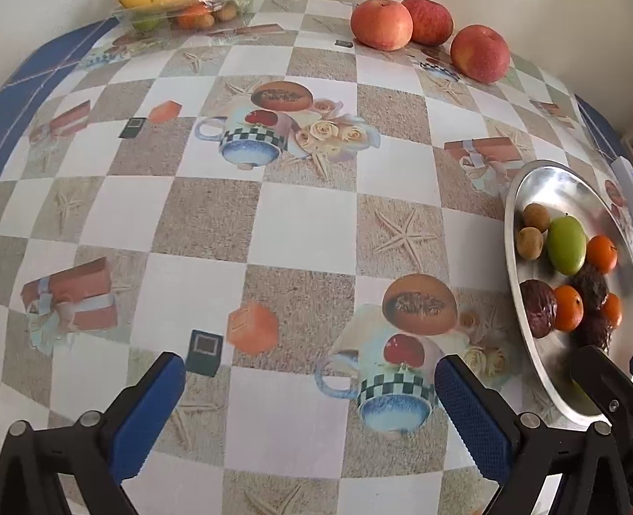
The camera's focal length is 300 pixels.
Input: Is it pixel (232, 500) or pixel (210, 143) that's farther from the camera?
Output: pixel (210, 143)
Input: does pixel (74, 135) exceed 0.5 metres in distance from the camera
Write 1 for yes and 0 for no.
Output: 0
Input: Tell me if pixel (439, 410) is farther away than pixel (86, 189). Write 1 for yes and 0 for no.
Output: 0
